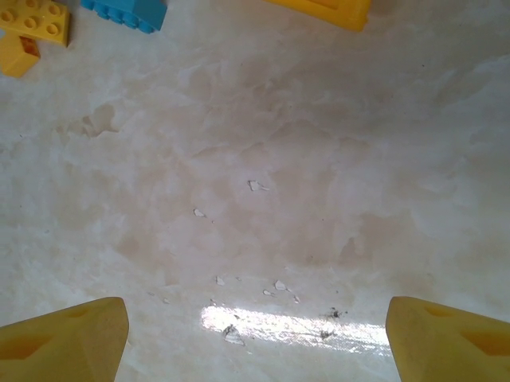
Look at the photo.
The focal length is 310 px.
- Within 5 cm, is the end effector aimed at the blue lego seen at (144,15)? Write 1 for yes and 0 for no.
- 0
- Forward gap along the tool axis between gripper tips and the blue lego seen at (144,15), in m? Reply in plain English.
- The approach depth from the fingertips to the blue lego seen at (144,15) is about 0.198 m.
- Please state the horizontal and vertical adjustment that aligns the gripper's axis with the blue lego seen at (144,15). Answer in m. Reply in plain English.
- In gripper coordinates, pointing the fingers straight at the blue lego seen at (144,15) calls for a shift of 0.082 m to the left and 0.092 m up.
